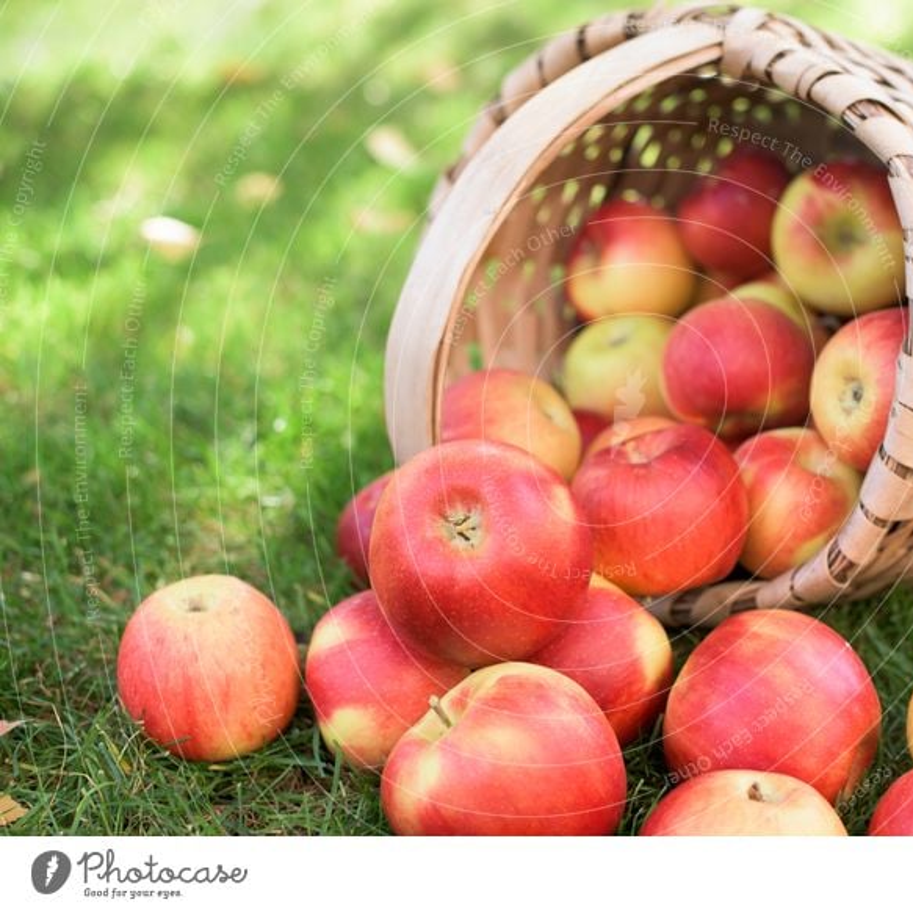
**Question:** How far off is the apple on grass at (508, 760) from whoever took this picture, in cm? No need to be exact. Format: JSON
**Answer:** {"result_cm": 66}

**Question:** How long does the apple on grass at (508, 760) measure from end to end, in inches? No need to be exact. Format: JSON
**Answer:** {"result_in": 3}

